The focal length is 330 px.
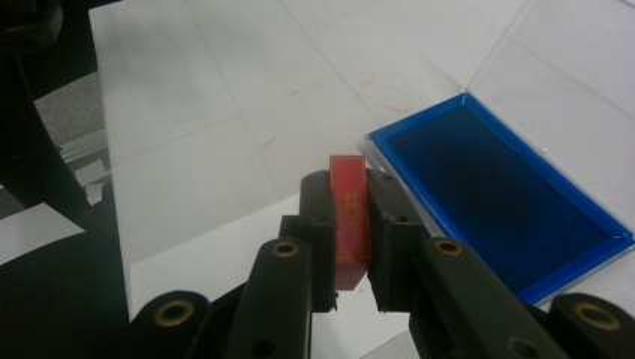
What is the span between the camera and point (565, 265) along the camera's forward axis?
0.543 feet

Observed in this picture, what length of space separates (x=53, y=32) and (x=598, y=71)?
1.451 feet

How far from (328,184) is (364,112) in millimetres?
172

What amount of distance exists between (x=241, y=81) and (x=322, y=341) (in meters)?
0.22

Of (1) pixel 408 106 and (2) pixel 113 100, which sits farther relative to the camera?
(2) pixel 113 100

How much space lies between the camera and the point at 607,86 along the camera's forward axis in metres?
0.25

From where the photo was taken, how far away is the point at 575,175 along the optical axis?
8.34 inches

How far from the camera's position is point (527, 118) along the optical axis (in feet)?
0.79

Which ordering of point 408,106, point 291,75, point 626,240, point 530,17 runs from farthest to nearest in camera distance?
1. point 530,17
2. point 291,75
3. point 408,106
4. point 626,240

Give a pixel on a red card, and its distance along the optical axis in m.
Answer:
(348,217), 0.091 m

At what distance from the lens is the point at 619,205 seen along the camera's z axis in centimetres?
19.8

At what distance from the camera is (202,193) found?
228 millimetres

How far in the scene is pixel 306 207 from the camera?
0.279ft

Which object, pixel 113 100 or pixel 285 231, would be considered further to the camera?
pixel 113 100

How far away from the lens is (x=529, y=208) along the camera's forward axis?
0.18 m

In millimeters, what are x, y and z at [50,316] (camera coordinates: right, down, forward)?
(-161, 83, 195)

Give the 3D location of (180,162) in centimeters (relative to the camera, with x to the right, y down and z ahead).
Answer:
(-10.2, -1.3, 24.4)

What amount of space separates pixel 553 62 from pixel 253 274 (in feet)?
1.05
